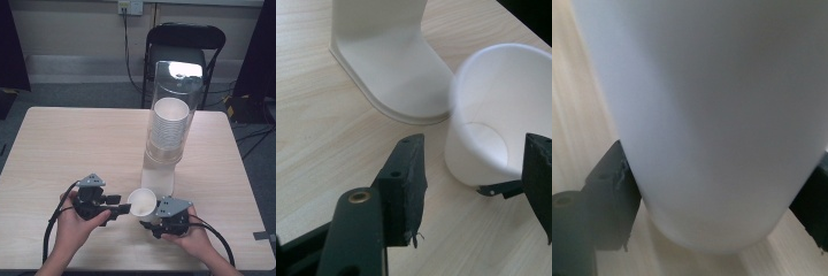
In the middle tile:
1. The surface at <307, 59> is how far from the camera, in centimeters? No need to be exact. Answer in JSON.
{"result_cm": 25}
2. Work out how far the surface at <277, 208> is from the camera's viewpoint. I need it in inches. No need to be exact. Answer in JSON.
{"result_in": 7}
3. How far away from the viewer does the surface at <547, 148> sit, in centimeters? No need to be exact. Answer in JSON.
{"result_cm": 8}
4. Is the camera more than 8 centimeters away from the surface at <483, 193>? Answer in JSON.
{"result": true}
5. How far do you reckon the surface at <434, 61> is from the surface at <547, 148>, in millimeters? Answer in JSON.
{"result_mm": 220}
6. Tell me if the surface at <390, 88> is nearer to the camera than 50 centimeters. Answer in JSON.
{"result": true}
